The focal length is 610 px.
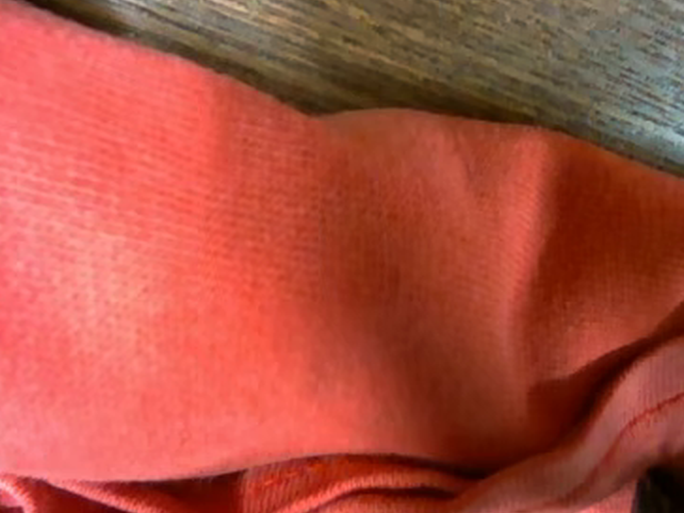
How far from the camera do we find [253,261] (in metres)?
0.065

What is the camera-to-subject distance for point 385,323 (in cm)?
7.0

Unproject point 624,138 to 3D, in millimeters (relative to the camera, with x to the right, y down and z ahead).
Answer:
(36, -15, 75)

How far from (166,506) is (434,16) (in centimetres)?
6.5

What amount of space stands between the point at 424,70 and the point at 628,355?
4.3 cm

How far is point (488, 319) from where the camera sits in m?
0.071

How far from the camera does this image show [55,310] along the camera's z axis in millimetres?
62

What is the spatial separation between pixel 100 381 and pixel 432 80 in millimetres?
48

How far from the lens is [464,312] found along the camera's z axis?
70 millimetres

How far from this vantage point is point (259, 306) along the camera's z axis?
0.217ft

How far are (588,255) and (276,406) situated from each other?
0.134 feet

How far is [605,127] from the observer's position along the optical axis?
74mm

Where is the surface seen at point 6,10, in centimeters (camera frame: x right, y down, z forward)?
(-2.9, -2.2, 6.0)

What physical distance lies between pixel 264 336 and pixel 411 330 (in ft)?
0.054

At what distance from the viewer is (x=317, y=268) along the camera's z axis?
6.7cm

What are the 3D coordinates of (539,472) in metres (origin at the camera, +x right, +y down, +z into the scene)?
(0.025, 0.028, 0.075)

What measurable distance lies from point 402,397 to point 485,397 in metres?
0.011

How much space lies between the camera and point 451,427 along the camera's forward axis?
0.246 ft
